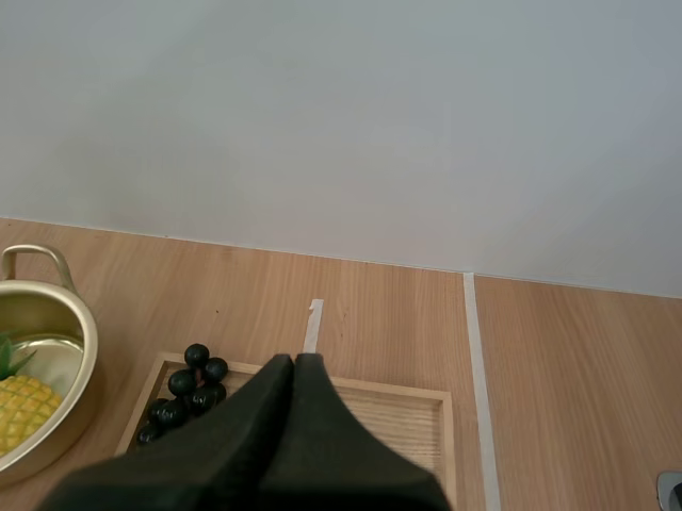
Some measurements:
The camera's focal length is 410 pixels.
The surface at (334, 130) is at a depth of 34 cm.
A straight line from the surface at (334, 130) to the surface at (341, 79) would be 5 cm long.
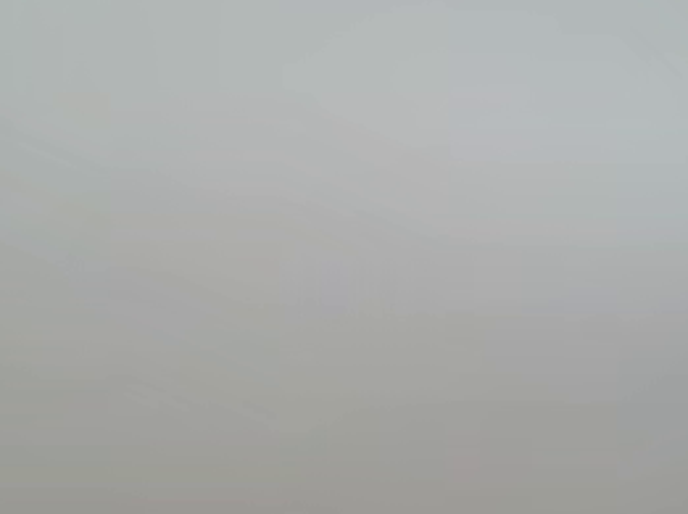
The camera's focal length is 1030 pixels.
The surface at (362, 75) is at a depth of 56 cm.
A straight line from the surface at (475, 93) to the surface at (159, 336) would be 21 cm long.
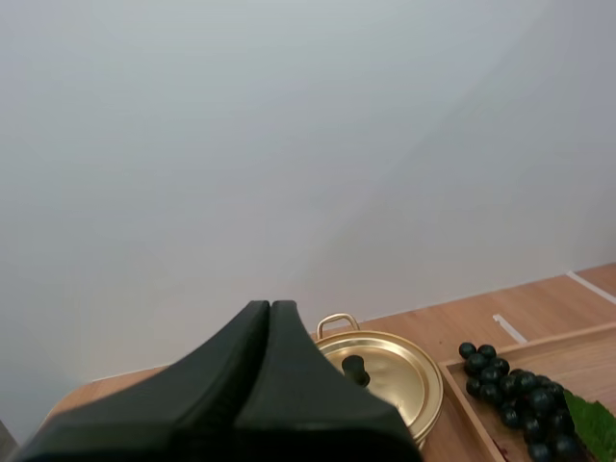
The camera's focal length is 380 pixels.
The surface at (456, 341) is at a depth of 52 cm.
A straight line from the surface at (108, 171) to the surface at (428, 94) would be 42 cm long.
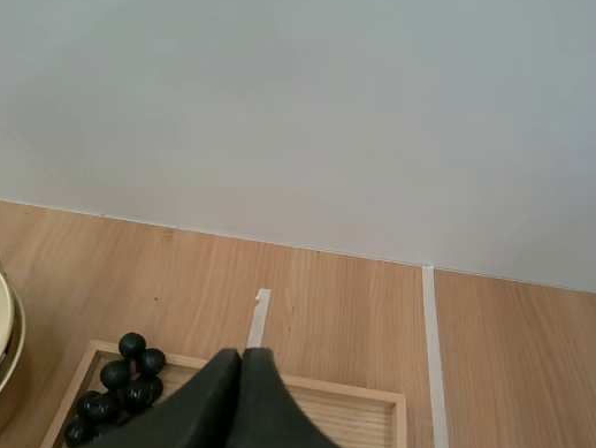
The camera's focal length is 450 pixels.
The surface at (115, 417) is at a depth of 30 cm.
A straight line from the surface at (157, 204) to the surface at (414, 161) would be 25 cm long.
